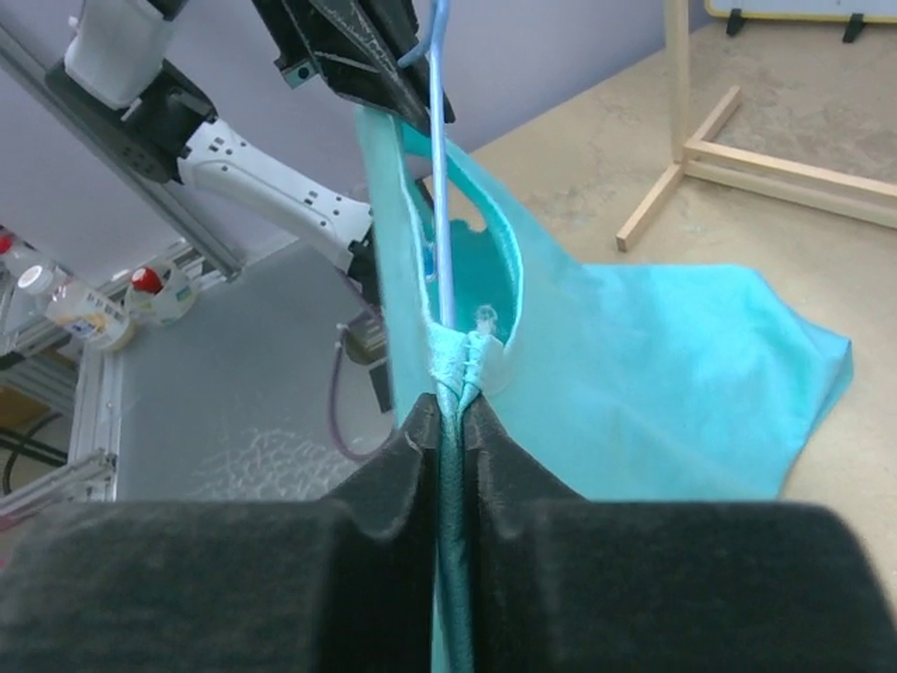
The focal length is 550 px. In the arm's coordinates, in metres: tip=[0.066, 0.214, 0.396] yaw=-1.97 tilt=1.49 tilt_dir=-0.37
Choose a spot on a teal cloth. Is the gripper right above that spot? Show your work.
Teal cloth: pixel (687, 403)
Where the gripper would land: (453, 402)
Gap right in the image ≈ 0.088 m
Gap up in the image ≈ 0.166 m
Image right, in the arm's axes = (cos(yaw), sin(yaw)) = (cos(-1.97), sin(-1.97)) = (-0.389, -0.921)
Image up, in the arm's axes = (-sin(yaw), cos(yaw)) = (0.921, -0.389)
Move = gap right * image right + gap up * image up = 0.088 * (-0.389, -0.921) + 0.166 * (0.921, -0.389) = (0.119, -0.146) m
Goal = tip + move = (0.066, 0.214) + (0.119, -0.146) = (0.185, 0.068) m
Length of the move = sqrt(0.119^2 + (-0.146)^2) = 0.188 m
Lined up (within 0.02 m)? 0.188 >= 0.02, so no
